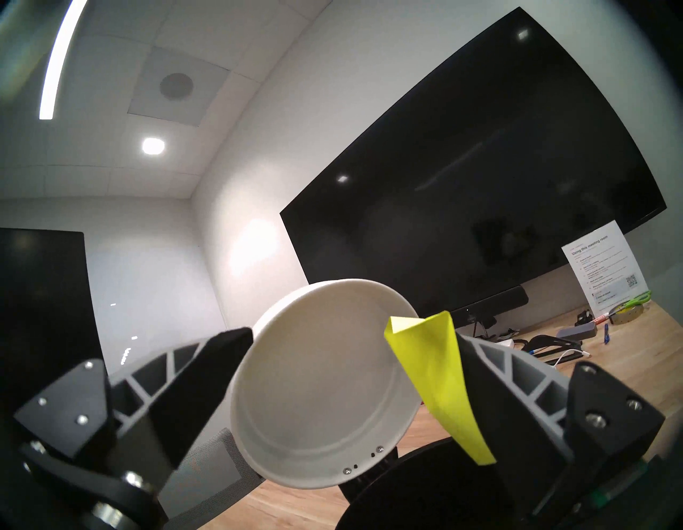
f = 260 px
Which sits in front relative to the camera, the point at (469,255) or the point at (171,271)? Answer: the point at (469,255)
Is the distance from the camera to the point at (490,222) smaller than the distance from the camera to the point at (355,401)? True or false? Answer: false
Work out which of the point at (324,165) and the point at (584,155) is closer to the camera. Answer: the point at (584,155)
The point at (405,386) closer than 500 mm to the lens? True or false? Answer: true
